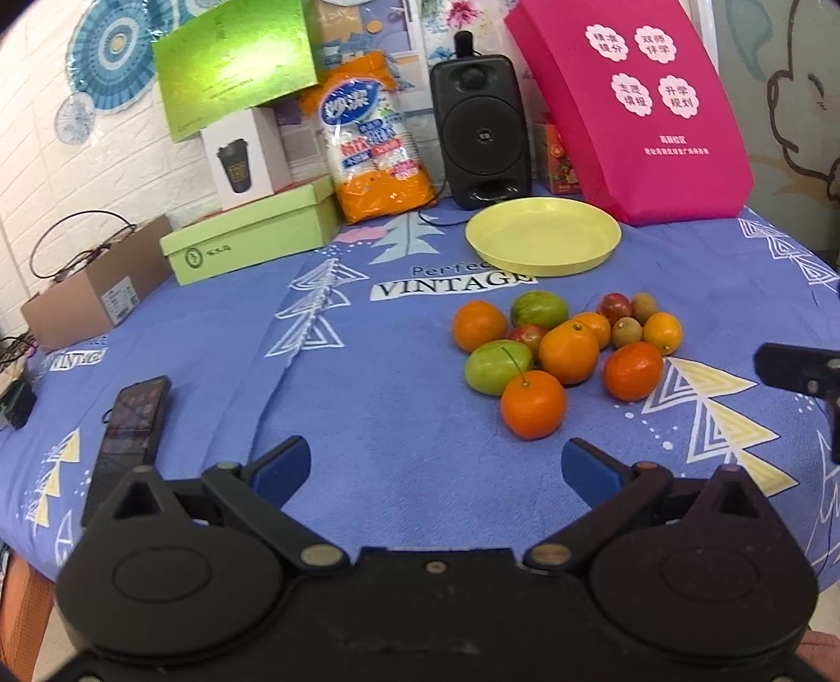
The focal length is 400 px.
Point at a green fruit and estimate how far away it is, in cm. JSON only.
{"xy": [494, 363], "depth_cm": 26.4}
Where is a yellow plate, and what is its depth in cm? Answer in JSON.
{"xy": [538, 235], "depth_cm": 46.4}
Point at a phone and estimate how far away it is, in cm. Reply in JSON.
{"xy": [135, 422], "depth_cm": 28.2}
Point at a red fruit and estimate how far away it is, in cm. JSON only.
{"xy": [613, 306], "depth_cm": 29.7}
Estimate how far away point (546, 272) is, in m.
0.385
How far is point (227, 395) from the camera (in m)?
0.317
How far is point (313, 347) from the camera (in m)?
0.356
